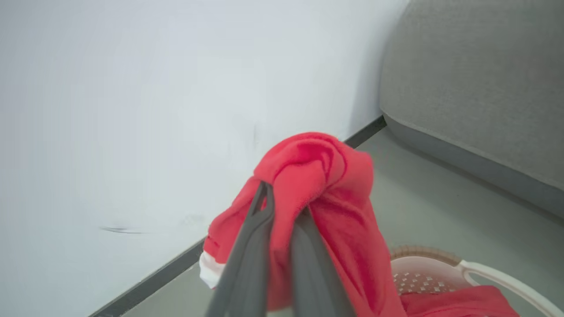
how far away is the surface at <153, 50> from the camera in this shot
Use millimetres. I'd say 249 mm.
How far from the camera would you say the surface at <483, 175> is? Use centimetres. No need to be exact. Its depth is about 36 cm.
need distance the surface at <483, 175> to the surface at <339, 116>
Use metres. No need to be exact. They're about 0.28 m apart.
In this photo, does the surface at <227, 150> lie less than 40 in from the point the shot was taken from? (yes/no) yes
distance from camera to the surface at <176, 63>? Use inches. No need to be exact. 11 in, roughly.
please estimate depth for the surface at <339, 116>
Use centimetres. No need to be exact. Its depth is about 49 cm.
